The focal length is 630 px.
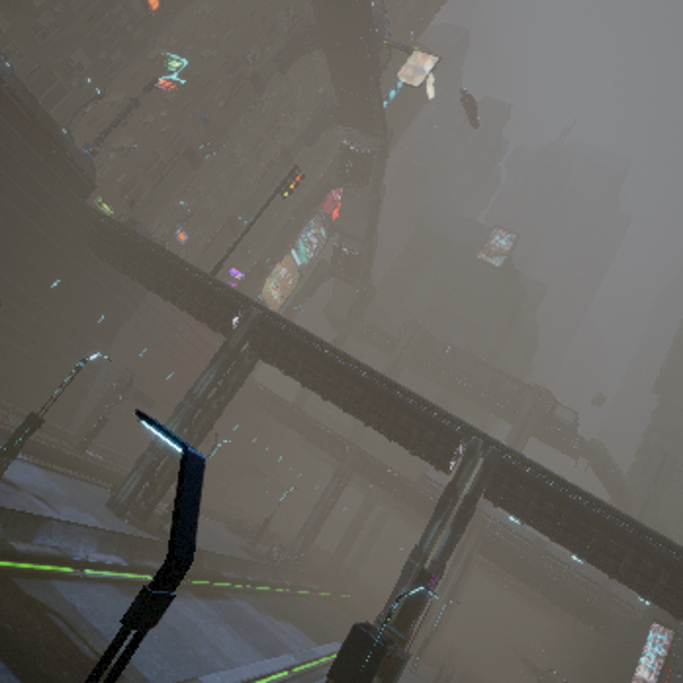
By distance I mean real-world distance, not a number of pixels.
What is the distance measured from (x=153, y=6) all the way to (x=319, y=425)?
42905 mm

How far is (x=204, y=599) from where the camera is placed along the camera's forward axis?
113 feet

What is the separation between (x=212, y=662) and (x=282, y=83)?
2204 inches

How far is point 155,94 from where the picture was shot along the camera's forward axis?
54.8 meters

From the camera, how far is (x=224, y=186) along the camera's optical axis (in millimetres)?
67376

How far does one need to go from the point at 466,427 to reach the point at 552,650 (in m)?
70.4

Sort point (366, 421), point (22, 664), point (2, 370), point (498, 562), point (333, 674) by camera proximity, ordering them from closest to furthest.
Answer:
point (22, 664), point (333, 674), point (366, 421), point (2, 370), point (498, 562)

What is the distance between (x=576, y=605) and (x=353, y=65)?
5104 cm

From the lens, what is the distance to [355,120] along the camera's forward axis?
6194 centimetres

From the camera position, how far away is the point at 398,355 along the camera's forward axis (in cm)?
8018

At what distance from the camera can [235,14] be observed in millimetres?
57200

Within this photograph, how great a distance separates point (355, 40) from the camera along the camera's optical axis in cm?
5052

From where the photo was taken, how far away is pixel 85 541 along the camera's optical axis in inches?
1066

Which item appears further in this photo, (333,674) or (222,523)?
(222,523)

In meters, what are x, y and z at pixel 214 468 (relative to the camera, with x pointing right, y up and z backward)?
(-13.83, -13.00, -71.23)

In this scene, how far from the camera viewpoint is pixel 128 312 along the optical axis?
45433 mm

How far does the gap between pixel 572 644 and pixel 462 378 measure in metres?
29.5

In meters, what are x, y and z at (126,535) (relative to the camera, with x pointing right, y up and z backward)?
(-9.79, -8.42, -30.39)

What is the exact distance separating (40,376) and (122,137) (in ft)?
77.5

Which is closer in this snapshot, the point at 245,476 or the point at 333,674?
the point at 333,674

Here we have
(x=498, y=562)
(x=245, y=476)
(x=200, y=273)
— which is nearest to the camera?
(x=200, y=273)

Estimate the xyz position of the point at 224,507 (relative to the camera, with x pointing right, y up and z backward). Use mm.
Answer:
(-12149, -16321, -68487)

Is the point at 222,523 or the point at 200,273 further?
the point at 222,523
